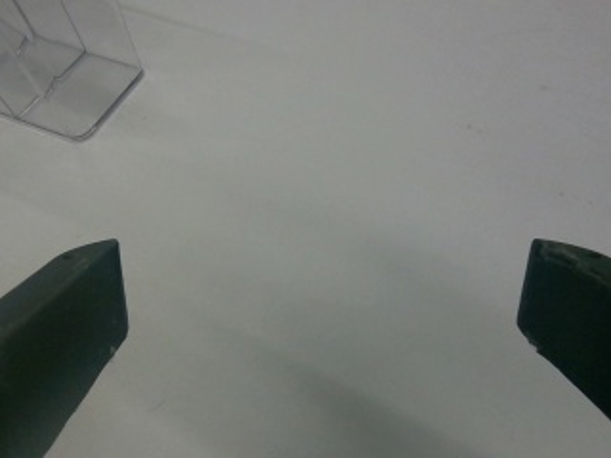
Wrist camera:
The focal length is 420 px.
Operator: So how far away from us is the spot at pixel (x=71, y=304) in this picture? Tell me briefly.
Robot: Along the camera's viewing axis, the spot at pixel (x=71, y=304) is 6.8 cm out.
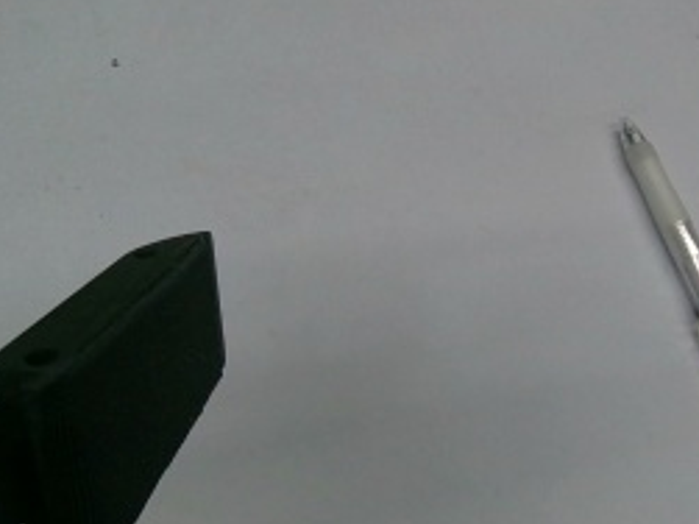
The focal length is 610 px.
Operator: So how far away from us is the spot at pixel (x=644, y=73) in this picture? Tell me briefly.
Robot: Along the camera's viewing axis, the spot at pixel (x=644, y=73) is 25.7 cm out.
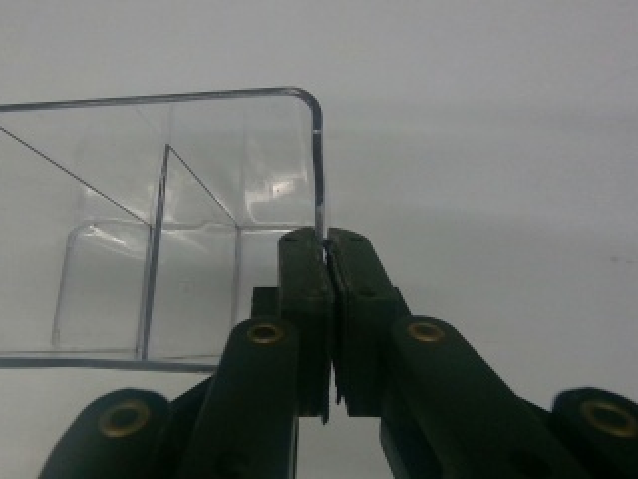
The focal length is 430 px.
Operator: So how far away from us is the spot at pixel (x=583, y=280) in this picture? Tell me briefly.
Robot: Along the camera's viewing axis, the spot at pixel (x=583, y=280) is 17.6 cm out.
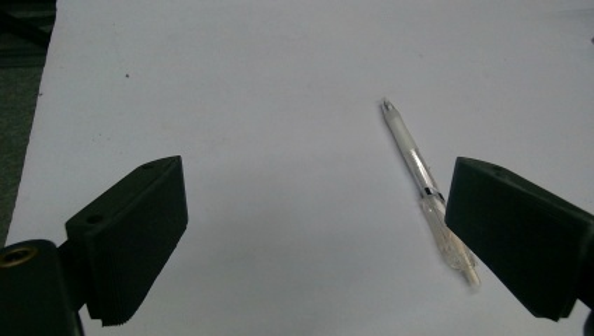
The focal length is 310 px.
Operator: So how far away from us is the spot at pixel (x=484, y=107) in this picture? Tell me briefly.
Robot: Along the camera's viewing axis, the spot at pixel (x=484, y=107) is 26.7 cm out.
